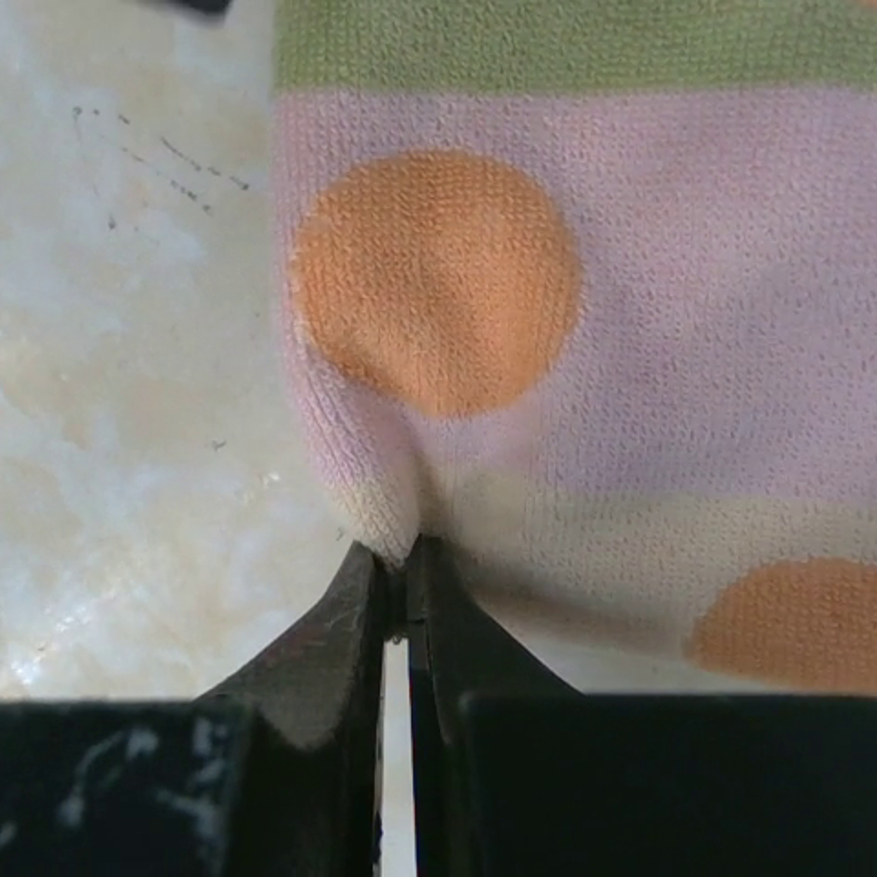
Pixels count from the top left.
lateral correction for the pastel-striped towel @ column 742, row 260	right
the pastel-striped towel forward distance from tips along the gripper's pointing direction	0.017 m
